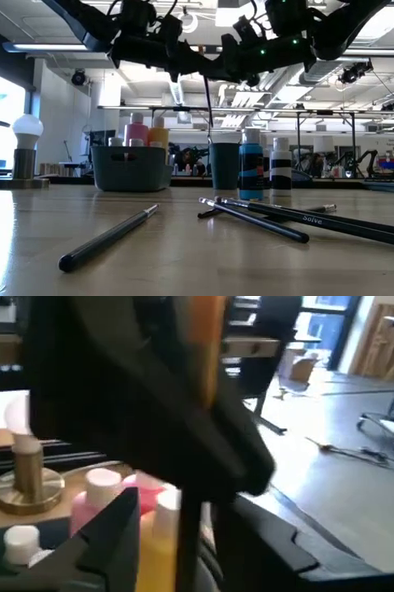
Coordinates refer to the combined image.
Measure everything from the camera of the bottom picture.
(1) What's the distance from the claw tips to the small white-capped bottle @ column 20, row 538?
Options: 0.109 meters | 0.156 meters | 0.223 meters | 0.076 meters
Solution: 0.223 meters
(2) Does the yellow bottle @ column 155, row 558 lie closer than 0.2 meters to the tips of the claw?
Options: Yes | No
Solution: Yes
